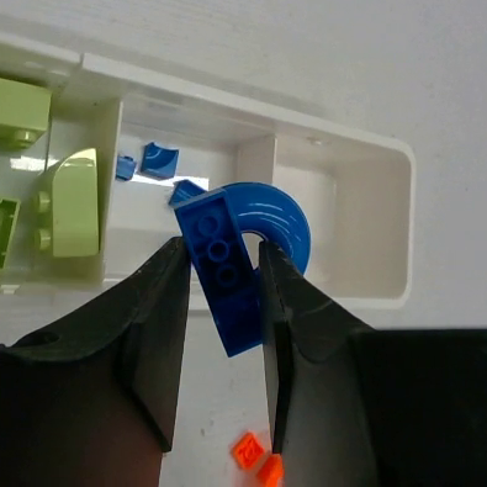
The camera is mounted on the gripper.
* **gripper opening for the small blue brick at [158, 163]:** 0.7 in
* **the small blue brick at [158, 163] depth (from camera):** 10.2 in
